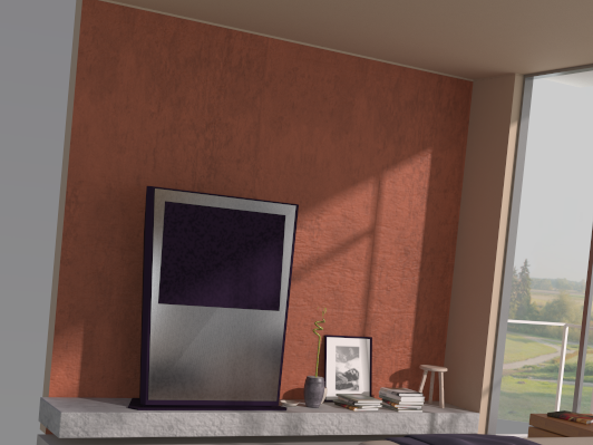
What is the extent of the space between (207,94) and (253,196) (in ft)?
2.84

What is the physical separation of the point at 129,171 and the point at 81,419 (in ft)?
6.14

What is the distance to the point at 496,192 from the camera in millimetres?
8380

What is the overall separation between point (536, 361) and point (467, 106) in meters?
17.0

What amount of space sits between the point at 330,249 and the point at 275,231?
83 cm

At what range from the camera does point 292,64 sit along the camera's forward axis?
8019 millimetres

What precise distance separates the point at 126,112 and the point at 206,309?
1.56 meters

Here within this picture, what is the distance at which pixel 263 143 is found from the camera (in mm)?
7920

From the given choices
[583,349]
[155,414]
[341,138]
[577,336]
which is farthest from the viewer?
[577,336]

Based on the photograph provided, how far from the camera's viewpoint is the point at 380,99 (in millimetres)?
8407

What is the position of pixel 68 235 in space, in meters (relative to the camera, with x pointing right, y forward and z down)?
(-1.64, 7.23, 0.10)

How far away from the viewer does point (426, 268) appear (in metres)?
8.67

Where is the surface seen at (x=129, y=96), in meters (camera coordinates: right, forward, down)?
(-1.22, 7.42, -0.92)

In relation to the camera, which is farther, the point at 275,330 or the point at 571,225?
the point at 571,225

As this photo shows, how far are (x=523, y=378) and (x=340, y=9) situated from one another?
19.3m

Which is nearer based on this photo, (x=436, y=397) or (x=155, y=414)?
(x=155, y=414)

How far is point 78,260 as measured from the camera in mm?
7263

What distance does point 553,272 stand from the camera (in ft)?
80.6

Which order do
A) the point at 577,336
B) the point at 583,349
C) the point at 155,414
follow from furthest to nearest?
1. the point at 577,336
2. the point at 583,349
3. the point at 155,414

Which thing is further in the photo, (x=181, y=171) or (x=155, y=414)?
(x=181, y=171)

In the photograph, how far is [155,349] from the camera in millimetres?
7052

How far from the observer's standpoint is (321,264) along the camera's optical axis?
8185mm

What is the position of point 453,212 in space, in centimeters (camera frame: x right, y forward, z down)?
(140, 878, -9)
